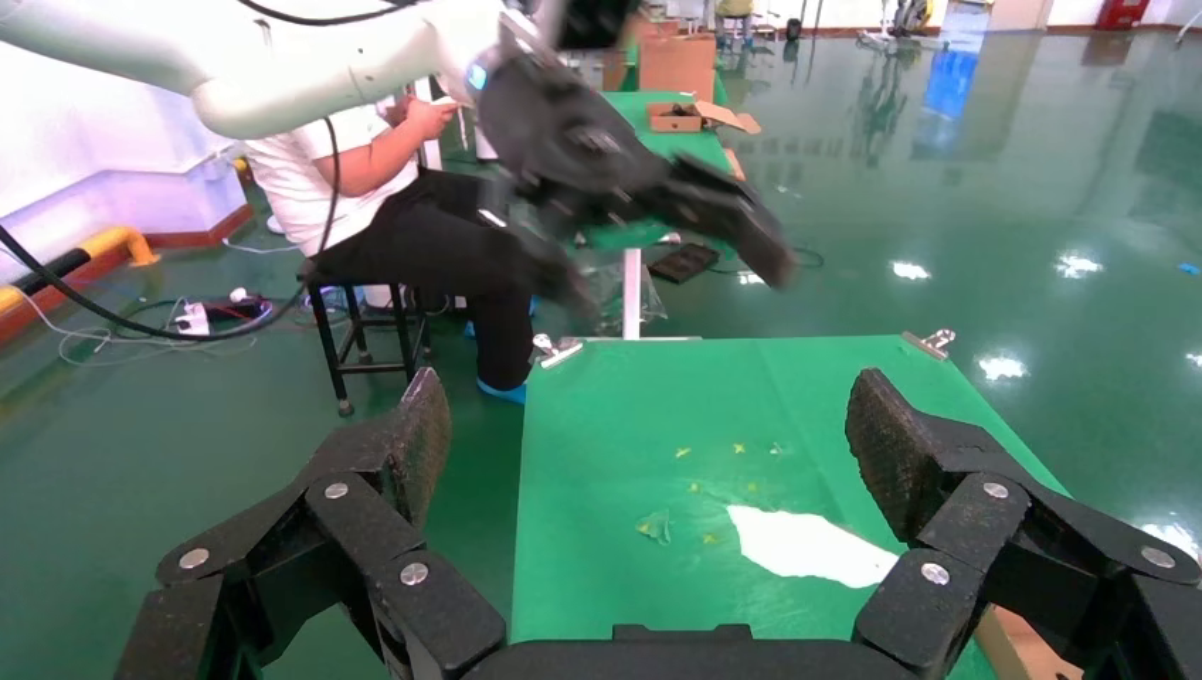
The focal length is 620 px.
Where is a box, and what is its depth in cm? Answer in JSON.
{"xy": [678, 57], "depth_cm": 310.9}
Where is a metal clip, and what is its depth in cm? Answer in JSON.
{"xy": [933, 347], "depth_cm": 90.0}
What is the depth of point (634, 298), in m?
2.130
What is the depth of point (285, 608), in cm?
9.4
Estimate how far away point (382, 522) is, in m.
0.091
